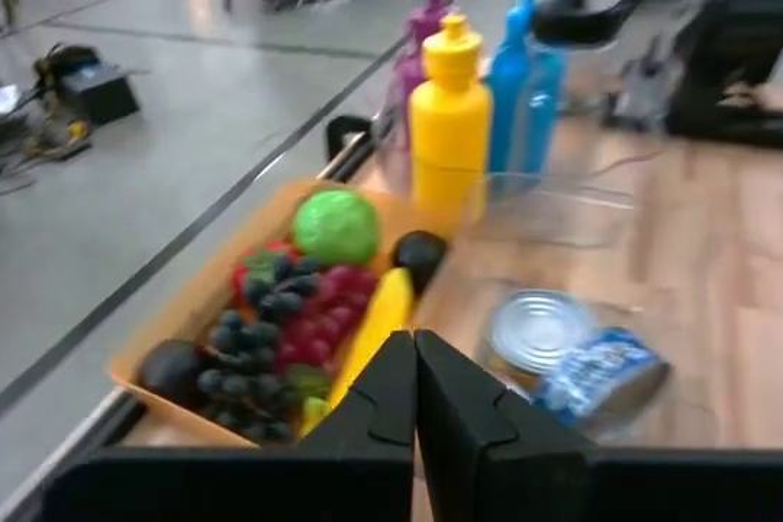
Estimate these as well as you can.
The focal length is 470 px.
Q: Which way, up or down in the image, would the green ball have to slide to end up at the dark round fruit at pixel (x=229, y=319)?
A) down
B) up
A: A
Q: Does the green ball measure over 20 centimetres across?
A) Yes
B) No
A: B
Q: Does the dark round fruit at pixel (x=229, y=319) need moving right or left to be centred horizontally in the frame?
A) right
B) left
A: A
